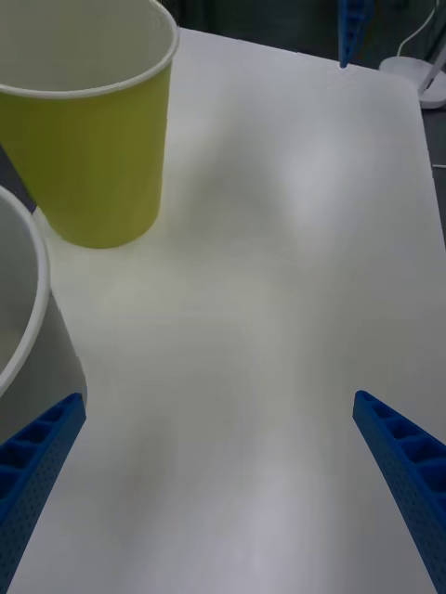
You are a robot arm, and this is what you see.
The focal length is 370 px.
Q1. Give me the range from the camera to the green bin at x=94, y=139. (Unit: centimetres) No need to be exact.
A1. About 32 centimetres.

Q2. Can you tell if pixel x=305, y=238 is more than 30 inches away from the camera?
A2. No.

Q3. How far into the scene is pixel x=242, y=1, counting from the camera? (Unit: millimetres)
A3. About 2567 millimetres.

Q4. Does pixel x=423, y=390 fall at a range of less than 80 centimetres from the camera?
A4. Yes.

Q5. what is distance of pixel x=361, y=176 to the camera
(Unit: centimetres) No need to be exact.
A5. About 62 centimetres.

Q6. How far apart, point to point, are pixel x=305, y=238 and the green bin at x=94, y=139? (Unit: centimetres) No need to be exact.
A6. About 32 centimetres.

